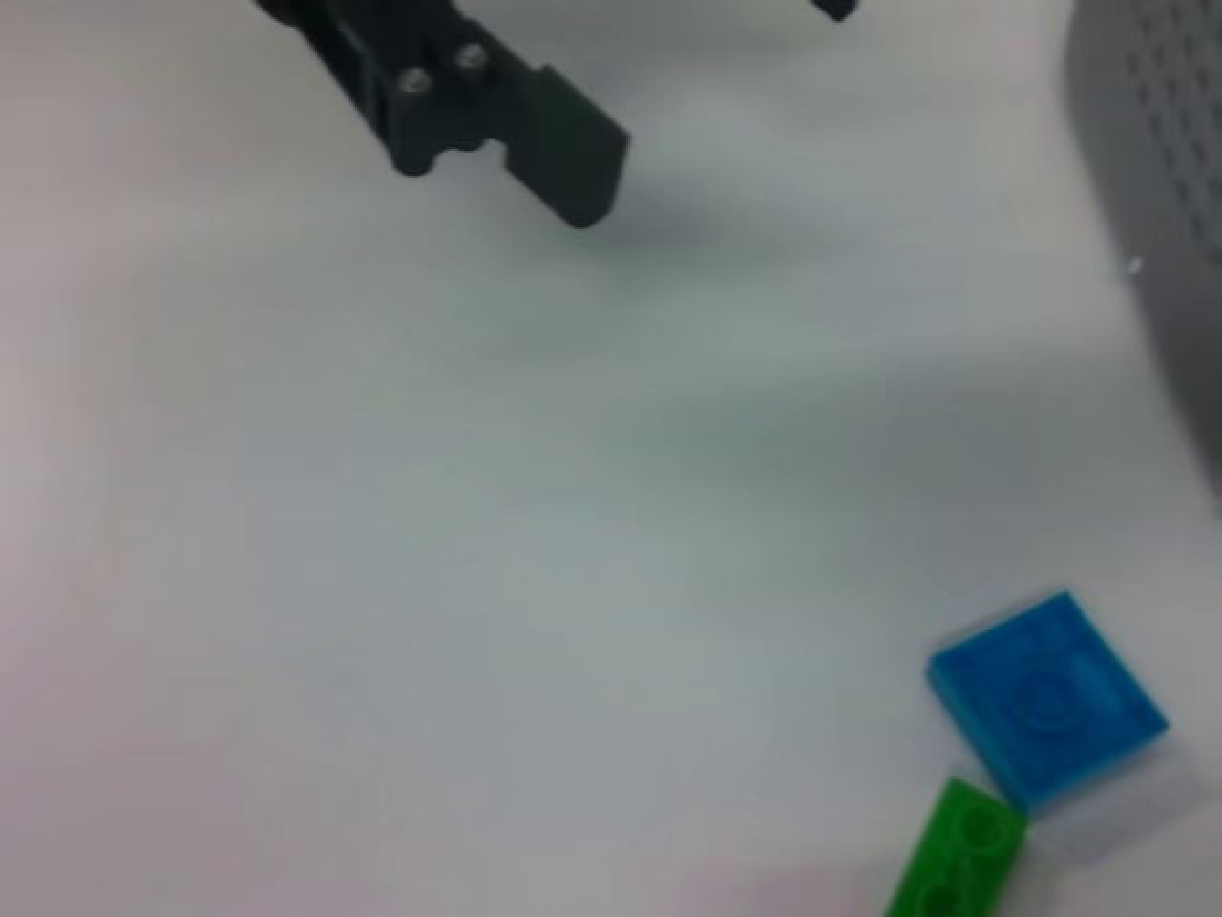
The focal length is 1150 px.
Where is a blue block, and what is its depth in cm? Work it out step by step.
Pixel: (1037, 692)
Edges: (974, 744), (1112, 652)
Apparent size = √((1112 − 974)² + (744 − 652)²) = 166 px
Real size ≈ 3.4 cm
Depth = focal length × real size / apparent size = 1150 × 3.4 / 166 = 23.6 cm
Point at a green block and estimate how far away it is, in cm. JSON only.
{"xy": [957, 874], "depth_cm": 20.8}
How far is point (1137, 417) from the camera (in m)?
0.26
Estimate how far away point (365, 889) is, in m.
0.22
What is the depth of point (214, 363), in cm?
28.9
